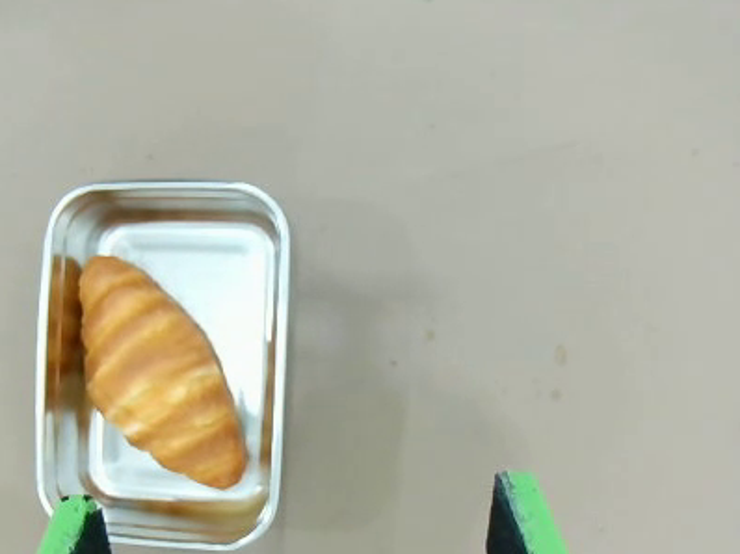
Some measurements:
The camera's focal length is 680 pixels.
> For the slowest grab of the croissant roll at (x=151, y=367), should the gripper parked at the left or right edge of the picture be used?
right
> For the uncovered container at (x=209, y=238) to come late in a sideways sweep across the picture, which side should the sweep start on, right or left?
right
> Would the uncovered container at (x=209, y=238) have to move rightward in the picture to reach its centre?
yes
